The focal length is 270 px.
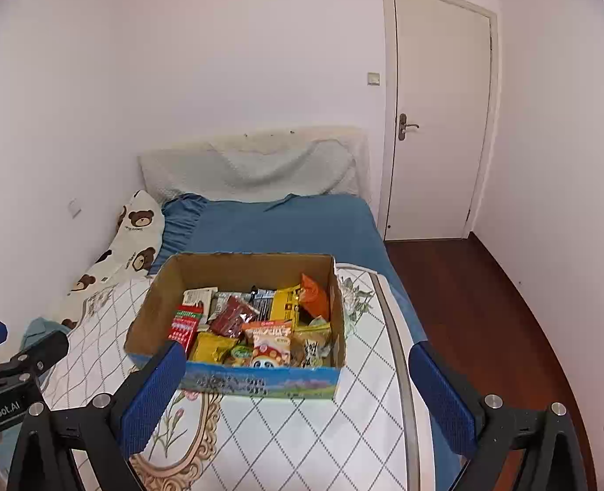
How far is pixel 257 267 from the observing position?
0.540 meters

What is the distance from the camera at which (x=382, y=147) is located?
1.728 m

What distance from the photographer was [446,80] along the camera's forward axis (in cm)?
141.8

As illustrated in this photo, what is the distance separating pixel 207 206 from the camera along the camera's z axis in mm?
1720

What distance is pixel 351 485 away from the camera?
264 mm

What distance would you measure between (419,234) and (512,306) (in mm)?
998

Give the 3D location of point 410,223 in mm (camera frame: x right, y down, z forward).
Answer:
(893, -186, 2100)

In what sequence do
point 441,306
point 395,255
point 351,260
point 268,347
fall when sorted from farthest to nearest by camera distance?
point 395,255
point 441,306
point 351,260
point 268,347

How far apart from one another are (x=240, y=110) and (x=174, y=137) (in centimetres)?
49.3

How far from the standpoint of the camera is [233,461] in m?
0.301

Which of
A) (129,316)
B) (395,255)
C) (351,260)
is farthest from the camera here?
(395,255)

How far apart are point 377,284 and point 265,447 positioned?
0.436 metres

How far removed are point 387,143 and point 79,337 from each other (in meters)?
1.919

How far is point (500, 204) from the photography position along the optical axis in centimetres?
168.2

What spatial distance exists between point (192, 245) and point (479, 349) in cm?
176.0

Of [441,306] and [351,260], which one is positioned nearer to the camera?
[351,260]

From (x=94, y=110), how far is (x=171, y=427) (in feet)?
5.493

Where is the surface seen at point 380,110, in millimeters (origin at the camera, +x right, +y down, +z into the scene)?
(516, -891, 1578)

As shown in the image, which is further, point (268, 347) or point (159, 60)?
point (159, 60)

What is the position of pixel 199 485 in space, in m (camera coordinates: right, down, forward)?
(-0.156, 0.361, 0.267)

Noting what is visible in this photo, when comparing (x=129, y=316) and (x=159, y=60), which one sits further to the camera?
(x=159, y=60)

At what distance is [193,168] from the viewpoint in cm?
168.1

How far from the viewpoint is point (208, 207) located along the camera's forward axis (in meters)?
1.699
